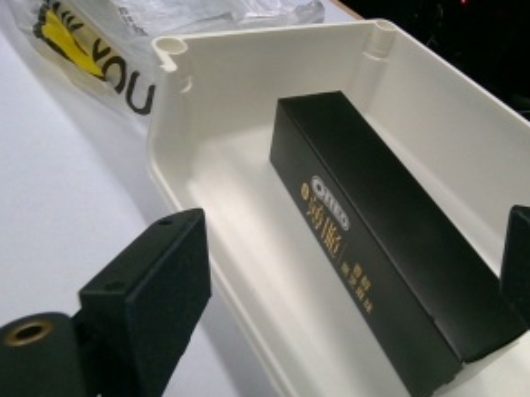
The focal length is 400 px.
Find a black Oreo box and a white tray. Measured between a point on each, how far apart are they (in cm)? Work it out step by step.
Black Oreo box: pixel (420, 281), depth ≈ 18.1 cm
White tray: pixel (485, 160), depth ≈ 28.3 cm
Difference in the image plane ≈ 9.9 cm
Depth difference = 28.3 - 18.1 = 10.2 cm
Straight-line distance = √(difference in the image plane² + depth difference²) = √(9.9² + 10.2²) = 14.2 cm
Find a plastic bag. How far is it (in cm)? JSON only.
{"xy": [91, 24], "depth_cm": 27.6}
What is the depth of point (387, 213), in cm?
20.4
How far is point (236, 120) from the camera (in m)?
0.29
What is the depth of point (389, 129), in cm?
34.3
